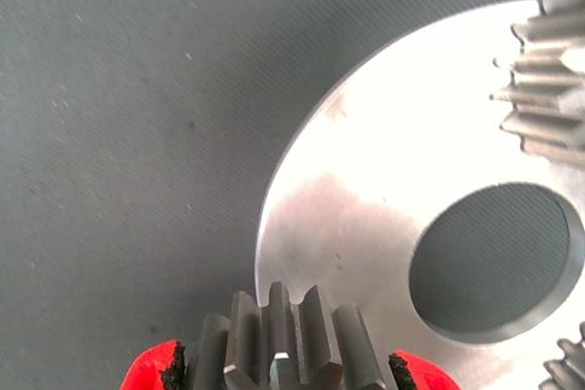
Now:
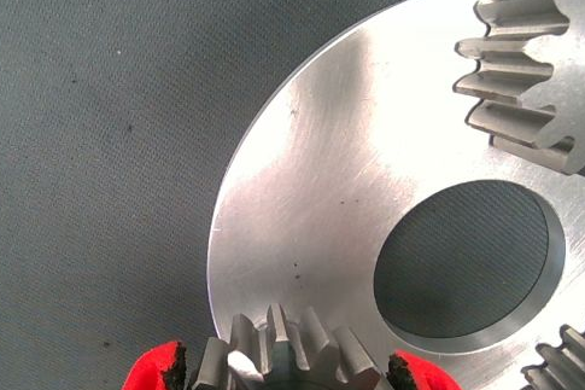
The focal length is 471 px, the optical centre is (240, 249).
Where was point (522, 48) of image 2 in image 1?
[560, 58]
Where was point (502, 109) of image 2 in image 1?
[534, 115]
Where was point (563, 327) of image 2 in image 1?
[583, 324]
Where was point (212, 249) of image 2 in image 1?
[262, 238]
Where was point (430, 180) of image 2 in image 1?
[463, 182]
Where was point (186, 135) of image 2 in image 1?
[242, 133]
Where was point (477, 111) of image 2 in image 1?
[510, 118]
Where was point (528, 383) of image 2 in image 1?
[550, 375]
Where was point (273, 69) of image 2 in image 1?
[325, 75]
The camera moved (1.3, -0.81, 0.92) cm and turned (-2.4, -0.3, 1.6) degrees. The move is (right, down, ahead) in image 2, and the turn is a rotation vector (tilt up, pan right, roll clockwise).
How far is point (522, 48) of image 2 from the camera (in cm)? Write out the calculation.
Match in image 1: (560, 58)
Lens distortion: small
Corrected for the turn = (560, 58) rotated by (2.4, 0.3, -1.6) degrees = (564, 25)
Shift in x = 564 - 522 = 42 px
Pixels from centre = 564 - 240 = 324 px
Depth = (focal length * move right - pixels from centre * move ahead) / shift = (471 * 1.3 - 324 * 0.92) / 42 = (612.3 - 298.08) / 42 = 314.22 / 42 = 7.5 cm
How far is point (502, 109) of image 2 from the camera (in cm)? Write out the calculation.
Match in image 1: (534, 115)
Lens distortion: small
Corrected for the turn = (534, 115) rotated by (2.4, 0.3, -1.6) degrees = (537, 85)
Shift in x = 537 - 502 = 35 px
Pixels from centre = 537 - 240 = 297 px
Depth = (focal length * move right - pixels from centre * move ahead) / shift = (471 * 1.3 - 297 * 0.92) / 35 = (612.3 - 273.24) / 35 = 339.06 / 35 = 9.7 cm
